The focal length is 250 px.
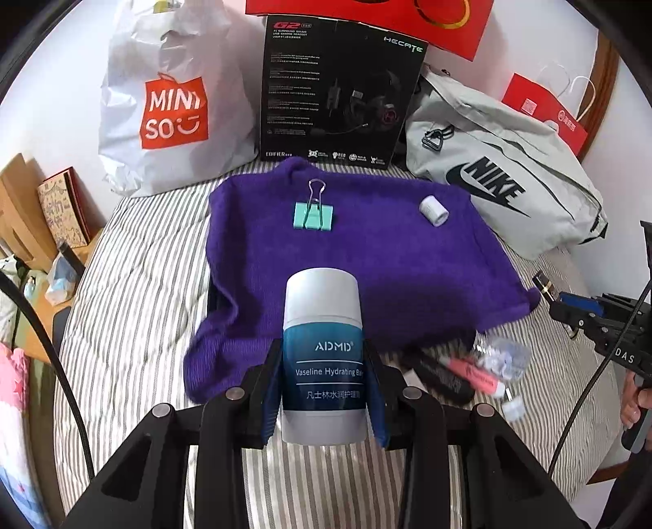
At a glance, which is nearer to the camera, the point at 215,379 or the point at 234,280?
the point at 215,379

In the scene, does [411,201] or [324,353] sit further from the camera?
[411,201]

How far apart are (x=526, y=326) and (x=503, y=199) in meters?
0.186

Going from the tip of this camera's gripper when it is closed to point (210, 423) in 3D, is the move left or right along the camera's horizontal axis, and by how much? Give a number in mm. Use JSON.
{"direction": "left", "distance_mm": 32}

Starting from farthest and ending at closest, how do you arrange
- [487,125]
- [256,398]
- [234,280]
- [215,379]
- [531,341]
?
1. [487,125]
2. [531,341]
3. [234,280]
4. [215,379]
5. [256,398]

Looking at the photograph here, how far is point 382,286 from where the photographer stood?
0.795 ft

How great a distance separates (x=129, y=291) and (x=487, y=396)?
0.384m

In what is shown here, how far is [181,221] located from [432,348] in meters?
0.313

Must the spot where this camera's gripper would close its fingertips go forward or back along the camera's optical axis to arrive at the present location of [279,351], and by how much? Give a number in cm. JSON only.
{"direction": "back", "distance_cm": 3.0}

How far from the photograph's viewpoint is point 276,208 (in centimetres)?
28.1

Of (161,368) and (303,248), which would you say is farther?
(303,248)

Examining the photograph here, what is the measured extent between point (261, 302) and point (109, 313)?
17.2 centimetres

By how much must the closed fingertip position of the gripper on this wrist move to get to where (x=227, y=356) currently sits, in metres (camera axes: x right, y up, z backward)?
(-0.065, -0.016, -0.029)

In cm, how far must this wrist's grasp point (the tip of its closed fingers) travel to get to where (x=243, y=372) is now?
8.2

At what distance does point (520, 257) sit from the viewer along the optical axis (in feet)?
1.052

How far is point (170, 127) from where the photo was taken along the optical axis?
19.9 cm

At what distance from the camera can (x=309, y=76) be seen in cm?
24.1

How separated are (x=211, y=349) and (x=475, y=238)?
0.336m

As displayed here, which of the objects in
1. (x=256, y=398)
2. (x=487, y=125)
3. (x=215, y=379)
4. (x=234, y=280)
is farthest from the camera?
(x=487, y=125)

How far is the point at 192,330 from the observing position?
19.8 centimetres

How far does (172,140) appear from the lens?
21.4cm

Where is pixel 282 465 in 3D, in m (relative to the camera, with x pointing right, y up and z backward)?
(-0.030, -0.136, -0.148)

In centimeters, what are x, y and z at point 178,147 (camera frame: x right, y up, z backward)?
(-17.0, 16.0, -22.7)

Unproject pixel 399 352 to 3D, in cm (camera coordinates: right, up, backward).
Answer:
(6.8, -6.2, -21.0)

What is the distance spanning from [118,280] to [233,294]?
0.525ft

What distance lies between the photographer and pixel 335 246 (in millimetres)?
262

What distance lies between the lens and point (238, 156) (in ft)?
1.032
